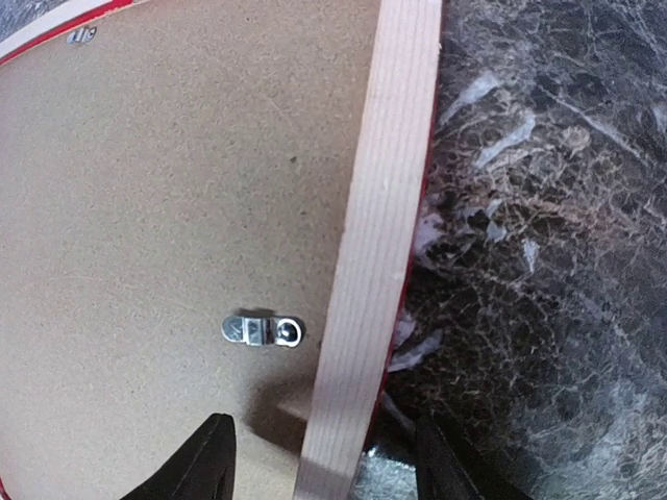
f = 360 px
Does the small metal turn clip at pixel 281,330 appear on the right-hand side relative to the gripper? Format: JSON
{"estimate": false}
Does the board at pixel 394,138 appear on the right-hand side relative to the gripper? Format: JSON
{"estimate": true}
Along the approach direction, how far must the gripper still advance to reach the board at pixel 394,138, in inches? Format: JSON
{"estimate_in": 0.7}
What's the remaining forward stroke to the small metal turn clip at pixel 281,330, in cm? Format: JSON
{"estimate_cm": 1.5}
